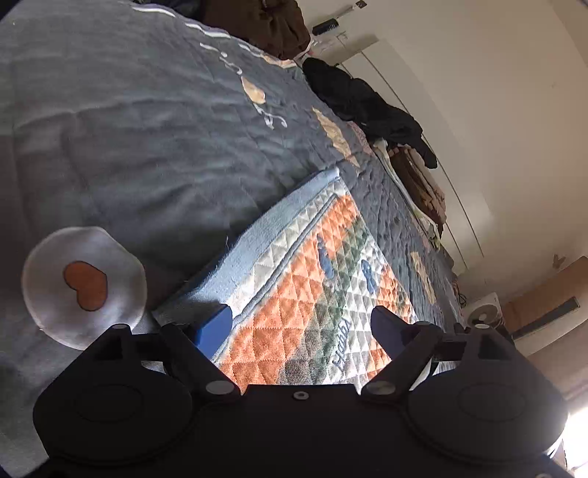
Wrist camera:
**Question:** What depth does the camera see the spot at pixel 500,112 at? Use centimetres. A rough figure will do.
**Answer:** 136 centimetres

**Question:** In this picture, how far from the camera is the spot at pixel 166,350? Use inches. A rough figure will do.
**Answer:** 3 inches

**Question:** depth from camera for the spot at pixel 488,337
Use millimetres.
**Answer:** 79 millimetres

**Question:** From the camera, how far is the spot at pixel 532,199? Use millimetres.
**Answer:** 1496 millimetres

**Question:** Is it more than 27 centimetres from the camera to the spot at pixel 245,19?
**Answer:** yes

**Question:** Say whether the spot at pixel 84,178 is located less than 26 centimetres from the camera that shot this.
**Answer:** yes

